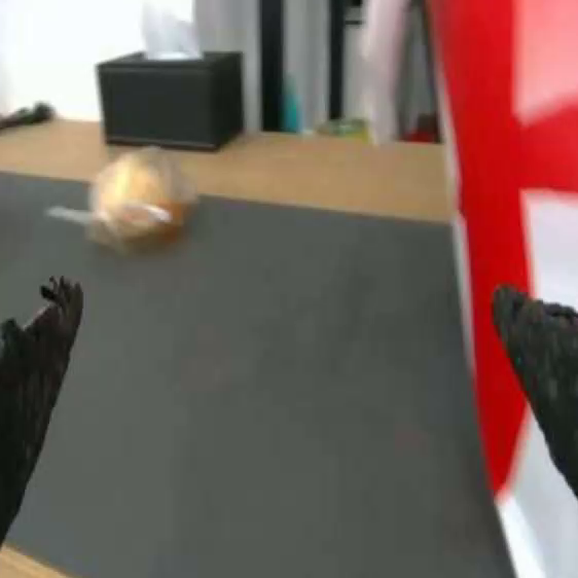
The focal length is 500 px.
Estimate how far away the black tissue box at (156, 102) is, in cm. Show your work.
Physical span ≈ 22.8 cm
Opposite edges: (100, 103), (243, 101)
Span in the image = √((243 - 100)² + (103 - 101)²) = 143 px
Depth = focal length · physical span / span in the image = 500 · 22.8 / 143 = 79.7 cm
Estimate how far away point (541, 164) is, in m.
0.179
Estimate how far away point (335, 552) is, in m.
0.245
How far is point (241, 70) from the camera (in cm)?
80.7
